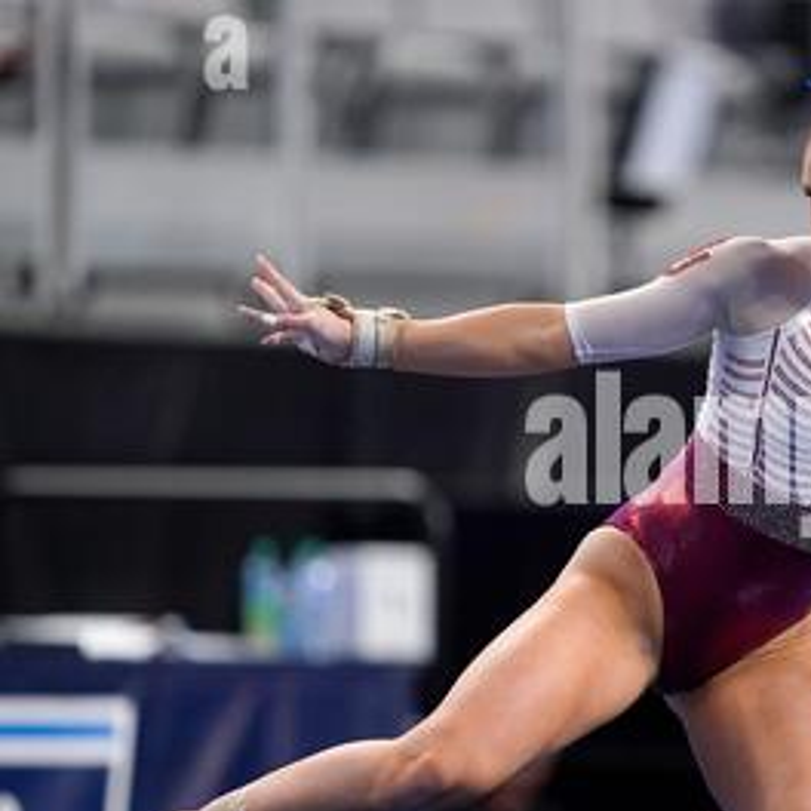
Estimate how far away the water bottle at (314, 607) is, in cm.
1389.8
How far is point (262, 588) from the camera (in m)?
14.250
